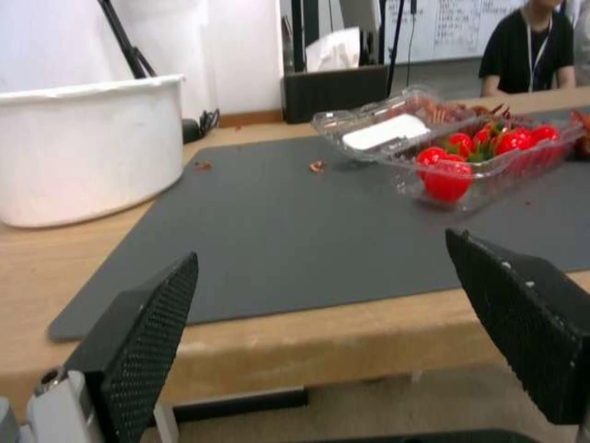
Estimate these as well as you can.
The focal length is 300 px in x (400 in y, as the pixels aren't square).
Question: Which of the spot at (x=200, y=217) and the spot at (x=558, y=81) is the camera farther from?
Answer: spot at (x=558, y=81)

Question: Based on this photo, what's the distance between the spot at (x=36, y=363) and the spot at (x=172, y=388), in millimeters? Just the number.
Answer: 72

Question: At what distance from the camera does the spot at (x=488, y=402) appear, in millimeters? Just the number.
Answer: 1014

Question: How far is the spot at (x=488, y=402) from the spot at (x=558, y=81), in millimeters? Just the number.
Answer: 1640

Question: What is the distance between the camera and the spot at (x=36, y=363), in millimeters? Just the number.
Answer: 154

